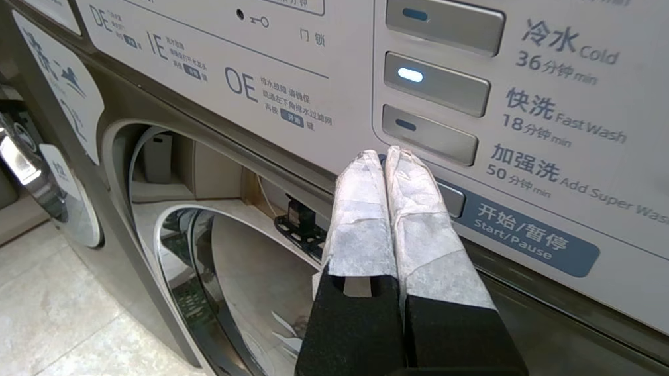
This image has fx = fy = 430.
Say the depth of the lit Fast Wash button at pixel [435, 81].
4.1in.
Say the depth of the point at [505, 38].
3.5in.
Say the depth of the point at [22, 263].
52.0in.
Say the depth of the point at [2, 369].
42.1in.
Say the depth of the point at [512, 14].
3.3in.
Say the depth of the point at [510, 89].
3.7in.
